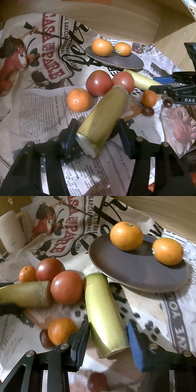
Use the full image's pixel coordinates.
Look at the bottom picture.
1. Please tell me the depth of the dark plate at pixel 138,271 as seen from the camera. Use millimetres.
186
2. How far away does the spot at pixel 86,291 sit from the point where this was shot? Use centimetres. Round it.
15
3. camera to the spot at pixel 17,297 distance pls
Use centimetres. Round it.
14
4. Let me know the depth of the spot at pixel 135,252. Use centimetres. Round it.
22
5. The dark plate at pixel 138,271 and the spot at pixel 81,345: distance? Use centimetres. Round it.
15
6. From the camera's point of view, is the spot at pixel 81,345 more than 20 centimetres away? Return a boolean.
False
